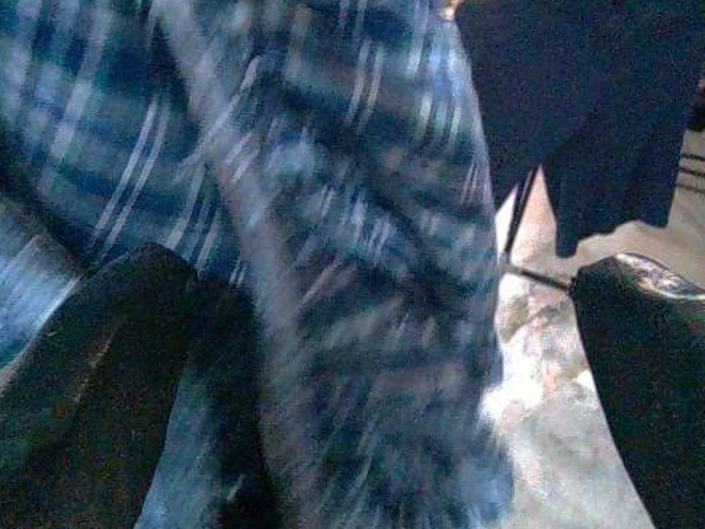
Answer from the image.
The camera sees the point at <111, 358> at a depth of 6.8 cm.
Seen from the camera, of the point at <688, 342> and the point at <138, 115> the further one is the point at <138, 115>.
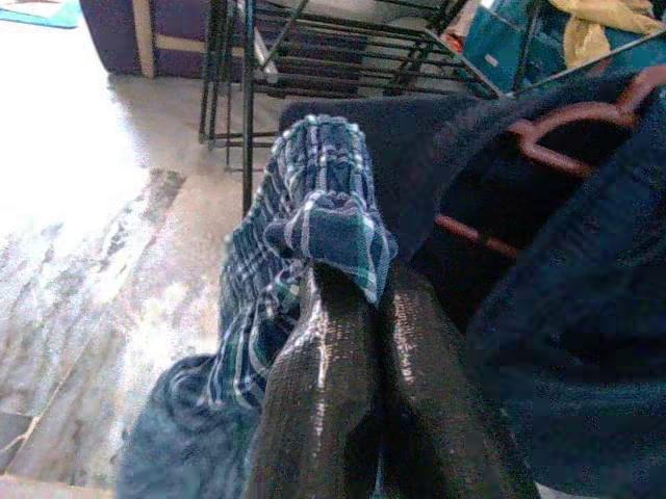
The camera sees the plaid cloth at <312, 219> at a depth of 7.7 cm.
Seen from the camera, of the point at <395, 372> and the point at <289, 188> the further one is the point at <289, 188>.
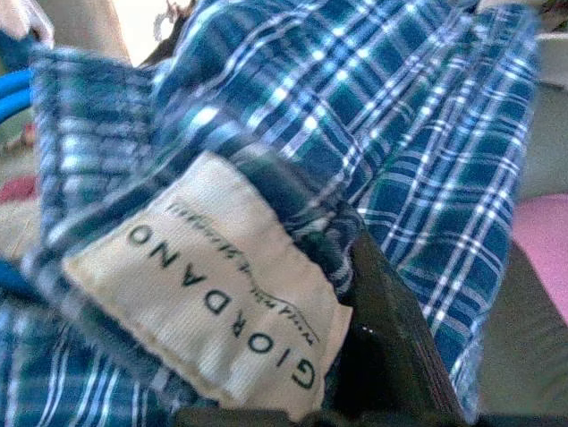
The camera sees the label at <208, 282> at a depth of 6.0 cm.
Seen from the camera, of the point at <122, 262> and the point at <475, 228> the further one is the point at <475, 228>.
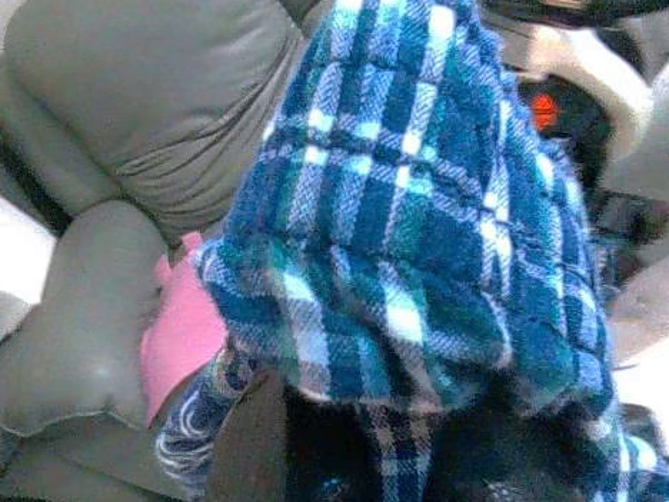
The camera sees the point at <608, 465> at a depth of 7.4 cm.
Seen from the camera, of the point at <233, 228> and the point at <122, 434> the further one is the point at <122, 434>.
